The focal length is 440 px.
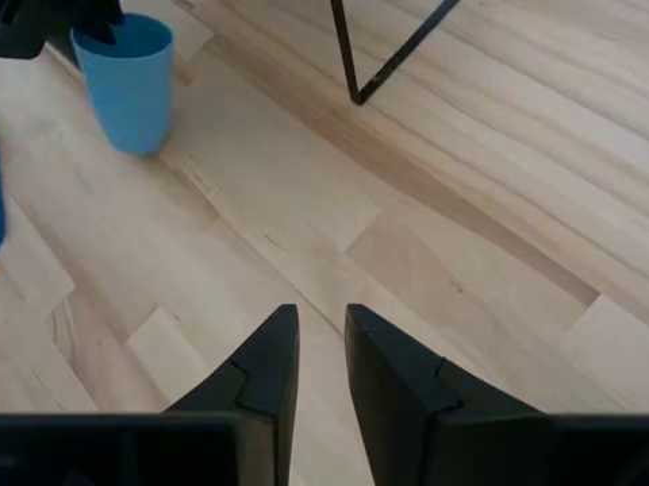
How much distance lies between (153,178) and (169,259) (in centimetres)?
8.8

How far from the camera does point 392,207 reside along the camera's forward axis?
361mm

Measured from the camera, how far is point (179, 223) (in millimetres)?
390

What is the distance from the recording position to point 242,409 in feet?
0.193

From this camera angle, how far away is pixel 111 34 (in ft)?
1.101

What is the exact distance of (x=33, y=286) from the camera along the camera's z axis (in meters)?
0.396

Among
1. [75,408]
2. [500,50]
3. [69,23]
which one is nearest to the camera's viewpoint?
[69,23]

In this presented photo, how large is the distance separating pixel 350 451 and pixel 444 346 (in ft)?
0.323

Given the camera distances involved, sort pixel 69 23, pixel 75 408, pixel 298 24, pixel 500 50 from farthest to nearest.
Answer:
pixel 298 24, pixel 500 50, pixel 75 408, pixel 69 23

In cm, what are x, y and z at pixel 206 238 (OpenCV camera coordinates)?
(-10.4, -0.4, 38.1)

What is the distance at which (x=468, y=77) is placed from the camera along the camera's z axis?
1.273 ft

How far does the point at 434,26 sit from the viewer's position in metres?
0.412

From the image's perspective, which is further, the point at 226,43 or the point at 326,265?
the point at 226,43

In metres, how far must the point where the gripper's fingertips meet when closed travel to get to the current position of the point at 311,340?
0.234

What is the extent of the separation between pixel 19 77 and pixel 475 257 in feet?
1.787

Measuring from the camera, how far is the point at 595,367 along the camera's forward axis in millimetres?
300

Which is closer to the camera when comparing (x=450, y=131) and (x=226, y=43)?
(x=450, y=131)

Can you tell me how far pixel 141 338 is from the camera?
1.182ft

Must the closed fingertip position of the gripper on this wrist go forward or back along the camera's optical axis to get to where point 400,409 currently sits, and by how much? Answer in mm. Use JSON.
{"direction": "back", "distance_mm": 41}

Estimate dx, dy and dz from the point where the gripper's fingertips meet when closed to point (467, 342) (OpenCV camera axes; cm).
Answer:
(9.8, 5.1, 20.9)

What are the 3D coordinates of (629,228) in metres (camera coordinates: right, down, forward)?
(0.213, -0.010, 0.326)

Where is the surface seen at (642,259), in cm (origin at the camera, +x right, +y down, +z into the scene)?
(21.7, 1.2, 31.8)

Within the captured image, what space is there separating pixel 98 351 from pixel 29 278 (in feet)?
0.373

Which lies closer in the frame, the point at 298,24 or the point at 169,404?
the point at 169,404

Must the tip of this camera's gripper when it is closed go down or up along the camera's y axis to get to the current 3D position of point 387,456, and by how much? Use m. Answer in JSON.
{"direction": "down", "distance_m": 0.017}

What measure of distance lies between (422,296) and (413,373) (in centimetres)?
27.1

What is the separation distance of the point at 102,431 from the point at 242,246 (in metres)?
0.343
